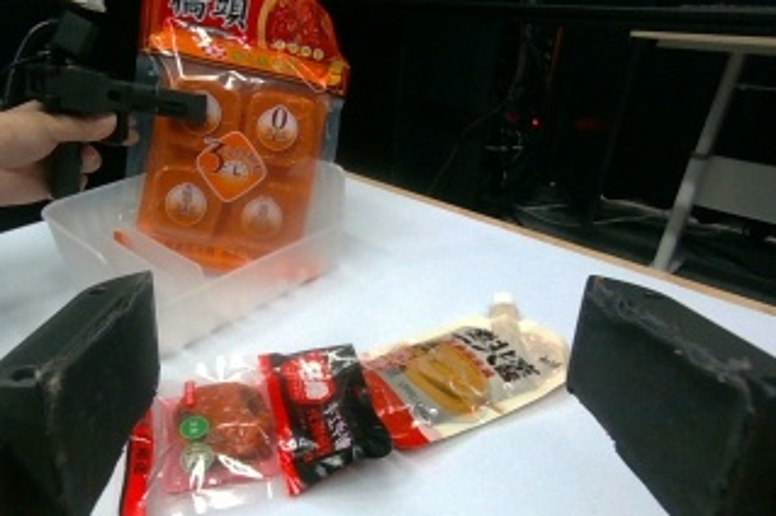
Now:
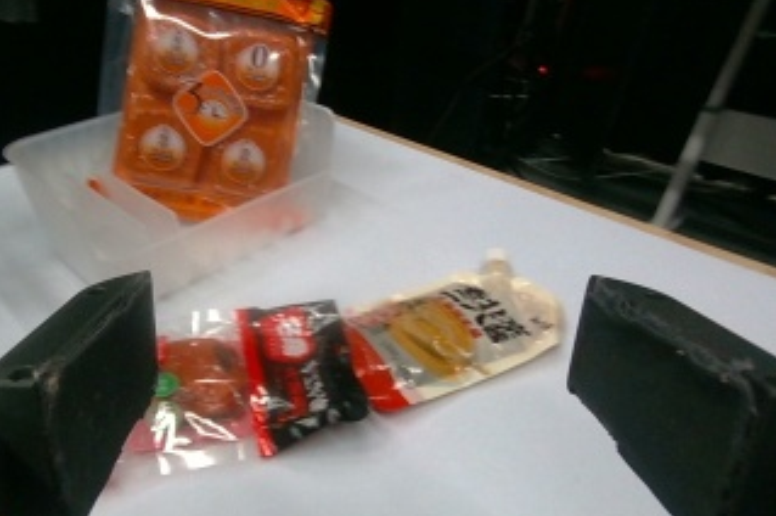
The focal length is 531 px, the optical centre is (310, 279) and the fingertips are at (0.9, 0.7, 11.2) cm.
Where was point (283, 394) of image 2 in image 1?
[308, 434]
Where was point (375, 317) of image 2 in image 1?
[392, 360]
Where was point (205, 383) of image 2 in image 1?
[233, 425]
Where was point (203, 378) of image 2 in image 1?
[231, 420]
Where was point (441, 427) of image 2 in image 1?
[460, 463]
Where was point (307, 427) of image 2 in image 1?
[332, 465]
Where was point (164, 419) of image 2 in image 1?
[196, 461]
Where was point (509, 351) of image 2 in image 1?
[521, 390]
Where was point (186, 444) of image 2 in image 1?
[216, 483]
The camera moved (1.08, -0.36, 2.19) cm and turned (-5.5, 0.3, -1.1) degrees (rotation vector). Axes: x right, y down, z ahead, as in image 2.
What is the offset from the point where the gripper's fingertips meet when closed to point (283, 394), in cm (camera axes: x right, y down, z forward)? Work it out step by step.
In image 1: (308, 434)
Lens distortion: small
Corrected for the turn = (308, 434) rotated by (5.5, -0.3, 1.1) degrees = (303, 380)
Disparity in x = 303 - 283 = 20 px
Pixels from centre = 303 - 310 = -7 px
Depth = (focal length * move right - pixels from centre * move ahead) / disparity = (531 * 1.08 - (-7) * 2.19) / 20 = (573.48 - (-15.33)) / 20 = 588.81 / 20 = 29.4 cm
Right of the camera = (x - centre x) * depth / focal length = (283 - 310) * 29.4 / 531 = -1.5 cm
Down from the camera = (y - centre y) * depth / focal length = (394 - 279) * 29.4 / 531 = 6.4 cm
Offset = (right, down, depth) - fingertips = (-1.5, 6.4, 29.4) - (0.9, 0.7, 11.2) = (-2.4, 5.7, 18.2) cm
Is that point where the fingertips would close? no
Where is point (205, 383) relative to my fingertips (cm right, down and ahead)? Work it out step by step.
In image 1: (233, 425)
Lens distortion: small
Corrected for the turn = (233, 425) rotated by (5.5, -0.3, 1.1) degrees = (230, 370)
Disparity in x = 230 - 205 = 25 px
Pixels from centre = 230 - 310 = -80 px
Depth = (focal length * move right - pixels from centre * move ahead) / disparity = (531 * 1.08 - (-80) * 2.19) / 25 = (573.48 - (-175.2)) / 25 = 748.68 / 25 = 29.9 cm
Right of the camera = (x - centre x) * depth / focal length = (205 - 310) * 29.9 / 531 = -5.9 cm
Down from the camera = (y - centre y) * depth / focal length = (383 - 279) * 29.9 / 531 = 5.9 cm
Offset = (right, down, depth) - fingertips = (-5.9, 5.9, 29.9) - (0.9, 0.7, 11.2) = (-6.8, 5.2, 18.7) cm
Is that point where the fingertips would close? no
